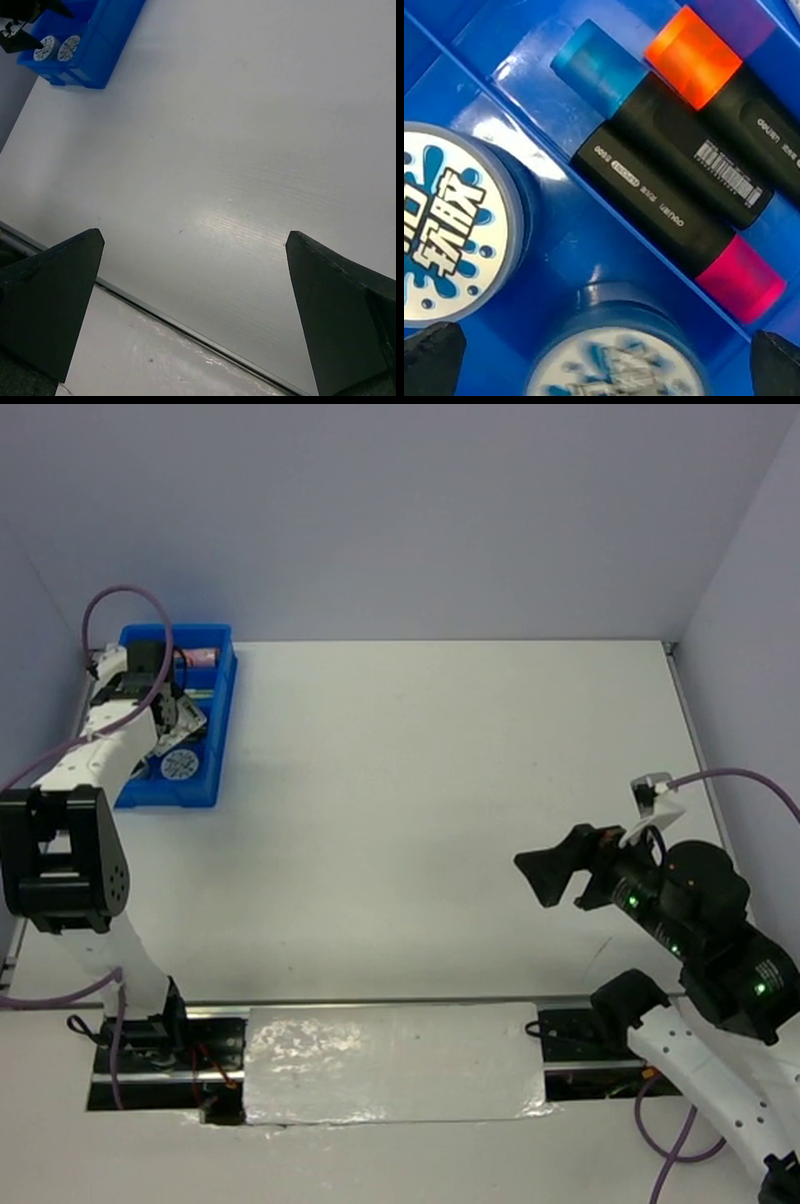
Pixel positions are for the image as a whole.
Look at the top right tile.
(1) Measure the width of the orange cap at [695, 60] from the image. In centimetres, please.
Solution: 3.3
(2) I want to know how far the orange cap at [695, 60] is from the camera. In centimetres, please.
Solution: 21.5
